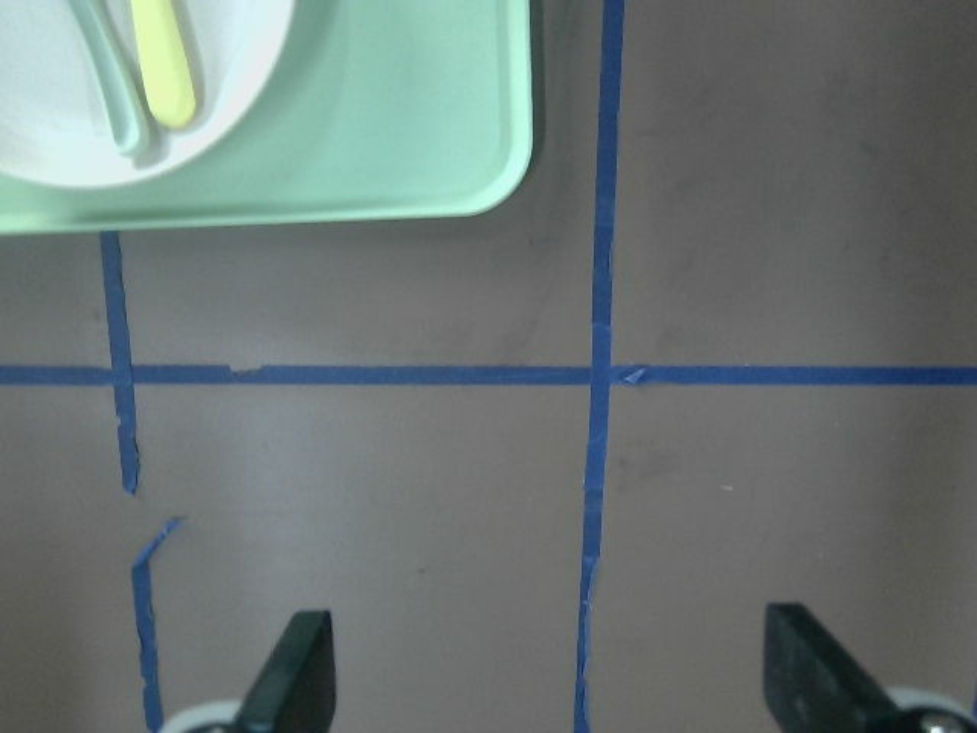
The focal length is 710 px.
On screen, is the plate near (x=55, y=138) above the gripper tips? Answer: Yes.
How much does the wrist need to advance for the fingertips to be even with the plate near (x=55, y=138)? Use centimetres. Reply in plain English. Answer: Estimated 18.0cm.
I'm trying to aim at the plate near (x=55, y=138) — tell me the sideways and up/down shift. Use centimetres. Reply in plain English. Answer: Adjust 21.5cm to the left and 14.6cm up.
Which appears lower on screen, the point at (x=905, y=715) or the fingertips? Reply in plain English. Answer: In the frame, the point at (x=905, y=715) appears lower than the fingertips.
